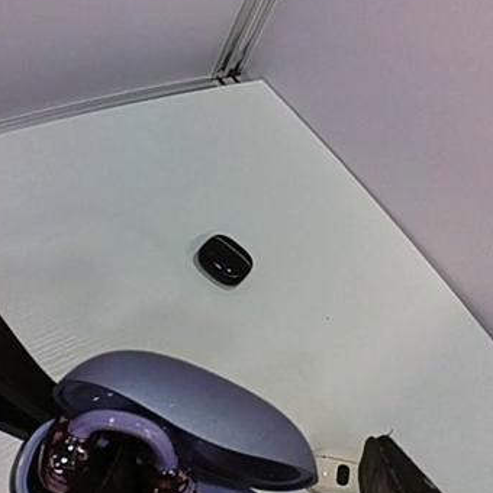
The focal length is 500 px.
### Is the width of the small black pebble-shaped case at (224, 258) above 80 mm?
No.

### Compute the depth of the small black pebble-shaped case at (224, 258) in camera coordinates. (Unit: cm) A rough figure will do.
49 cm.

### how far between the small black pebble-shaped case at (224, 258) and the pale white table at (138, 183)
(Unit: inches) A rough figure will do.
5 in.

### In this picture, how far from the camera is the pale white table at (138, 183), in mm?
538 mm.

